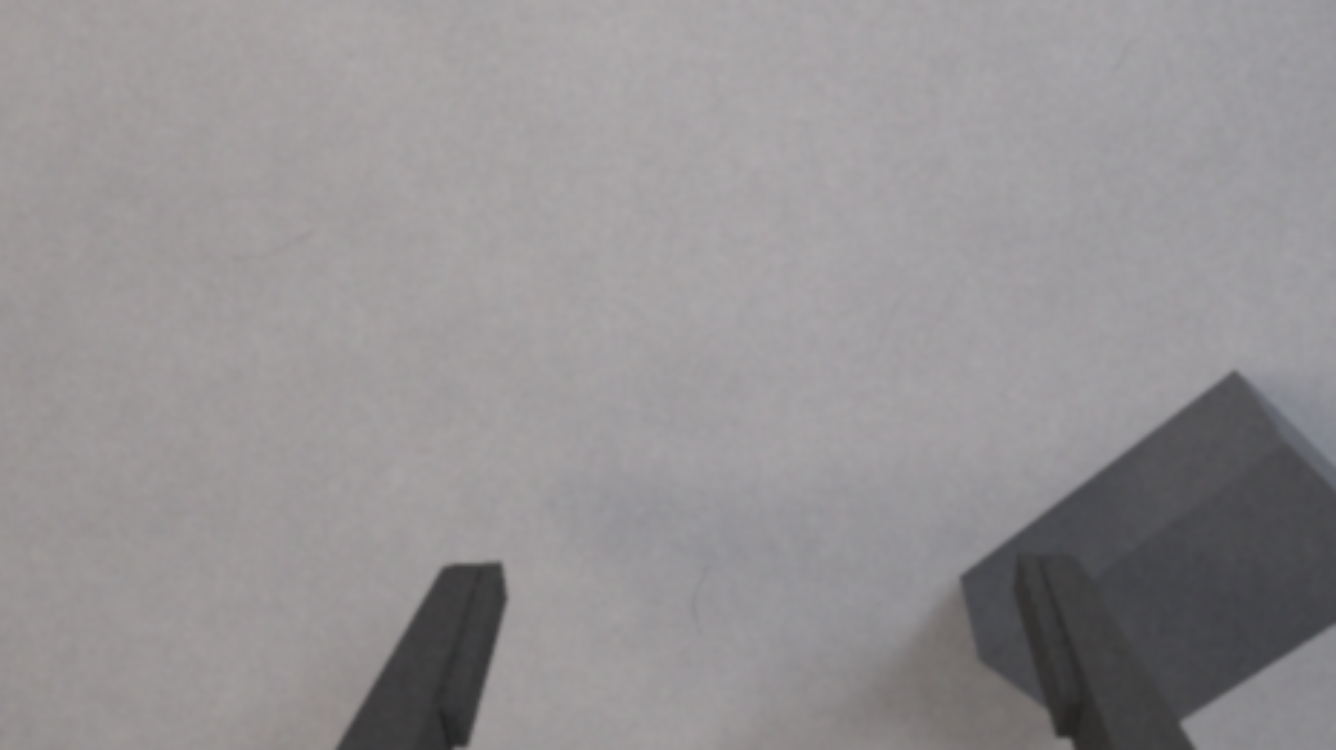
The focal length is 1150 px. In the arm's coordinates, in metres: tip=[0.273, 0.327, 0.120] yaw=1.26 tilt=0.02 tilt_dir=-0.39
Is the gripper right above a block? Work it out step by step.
Block: pixel (1202, 550)
Going straight down, the gripper lands at: (759, 465)
Gap right in the image: about 0.055 m
Gap up in the image: about -0.001 m
Image right, in the arm's axes = (cos(yaw), sin(yaw)) = (cos(1.26), sin(1.26)) = (0.306, 0.952)
Image up, in the arm's axes = (-sin(yaw), cos(yaw)) = (-0.952, 0.306)
Move = gap right * image right + gap up * image up = 0.055 * (0.306, 0.952) + (-0.001) * (-0.952, 0.306) = (0.018, 0.052) m
New position = tip + move = (0.273, 0.327) + (0.018, 0.052) = (0.291, 0.379) m
Length of the move = sqrt(0.018^2 + 0.052^2) = 0.055 m
Lined up (within 0.02 m)? 0.055 >= 0.02, so no
